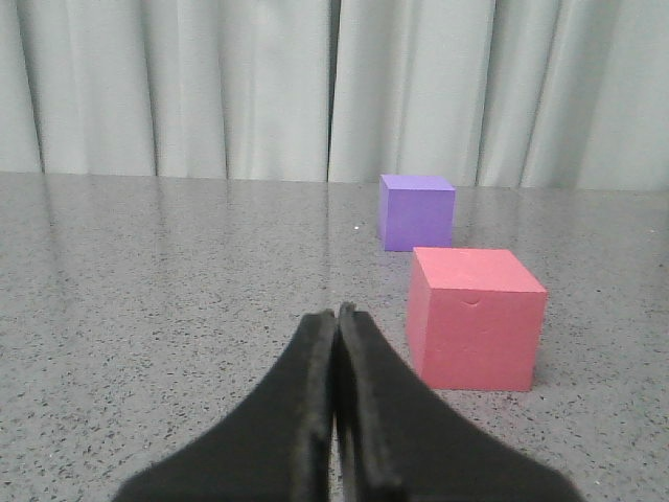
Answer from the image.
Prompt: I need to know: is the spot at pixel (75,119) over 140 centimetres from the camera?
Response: no

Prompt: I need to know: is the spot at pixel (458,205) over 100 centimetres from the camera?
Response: no

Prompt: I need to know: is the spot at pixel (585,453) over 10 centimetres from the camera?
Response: yes

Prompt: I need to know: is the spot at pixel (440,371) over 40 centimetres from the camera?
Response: no

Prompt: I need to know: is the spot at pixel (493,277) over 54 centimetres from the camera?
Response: no

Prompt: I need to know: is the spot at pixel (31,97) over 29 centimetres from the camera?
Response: yes

